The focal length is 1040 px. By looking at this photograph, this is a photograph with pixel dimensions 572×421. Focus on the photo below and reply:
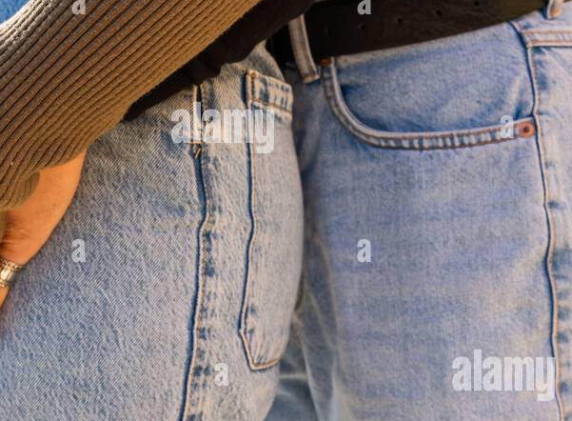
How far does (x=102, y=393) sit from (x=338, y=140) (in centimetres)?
36

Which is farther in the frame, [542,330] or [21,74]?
[542,330]

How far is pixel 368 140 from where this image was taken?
42.2 inches

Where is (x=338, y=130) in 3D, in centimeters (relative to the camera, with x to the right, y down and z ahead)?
(5, -8, 109)

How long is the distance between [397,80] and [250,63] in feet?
0.51

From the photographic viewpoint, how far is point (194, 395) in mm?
965

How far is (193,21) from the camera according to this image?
864mm

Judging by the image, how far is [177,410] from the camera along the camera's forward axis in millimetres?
959

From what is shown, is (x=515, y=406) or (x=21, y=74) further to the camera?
(x=515, y=406)

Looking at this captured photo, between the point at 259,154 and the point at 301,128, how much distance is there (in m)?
0.12

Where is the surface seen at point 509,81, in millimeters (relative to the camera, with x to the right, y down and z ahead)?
(224, -130, 1062)

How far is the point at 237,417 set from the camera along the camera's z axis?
1011mm

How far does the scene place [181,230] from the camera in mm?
954

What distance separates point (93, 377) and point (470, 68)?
0.48 metres

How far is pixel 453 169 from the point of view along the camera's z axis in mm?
1048

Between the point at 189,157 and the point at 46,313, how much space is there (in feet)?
0.64

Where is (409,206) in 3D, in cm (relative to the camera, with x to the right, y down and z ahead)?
(12, 0, 106)

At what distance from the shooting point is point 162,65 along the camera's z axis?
877 millimetres

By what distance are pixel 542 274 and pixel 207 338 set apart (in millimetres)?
338

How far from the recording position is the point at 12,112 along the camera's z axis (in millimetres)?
854
